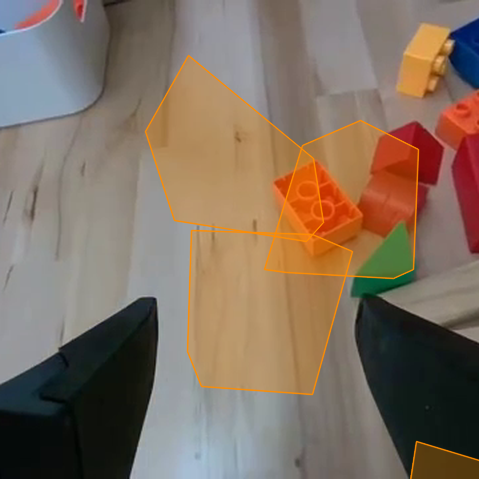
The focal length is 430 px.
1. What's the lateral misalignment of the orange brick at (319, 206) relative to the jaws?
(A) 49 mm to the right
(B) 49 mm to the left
A
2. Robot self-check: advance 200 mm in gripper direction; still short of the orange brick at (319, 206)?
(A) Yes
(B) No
B
